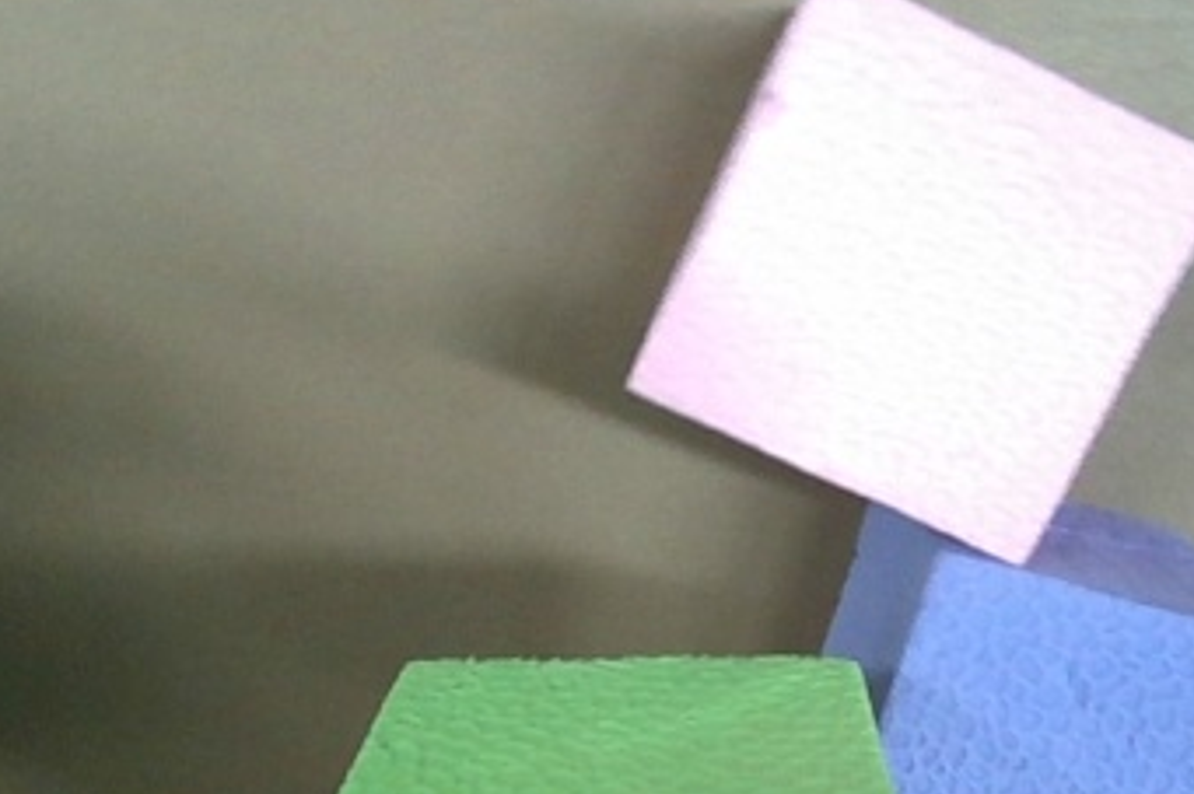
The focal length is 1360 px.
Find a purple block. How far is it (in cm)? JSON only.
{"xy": [1090, 708], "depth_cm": 16.6}
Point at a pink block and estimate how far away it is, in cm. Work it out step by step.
Position in the image: (940, 246)
Opposite edges: (824, 478), (1030, 65)
Apparent span = sqrt((1030 - 824)^2 + (478 - 65)^2) = 462 px
Real span: about 5.7 cm
Distance from the camera = focal length * real span / apparent span = 1360 * 5.7 / 462 = 16.8 cm
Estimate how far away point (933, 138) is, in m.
0.168
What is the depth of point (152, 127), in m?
0.225
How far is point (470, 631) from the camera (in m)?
0.249
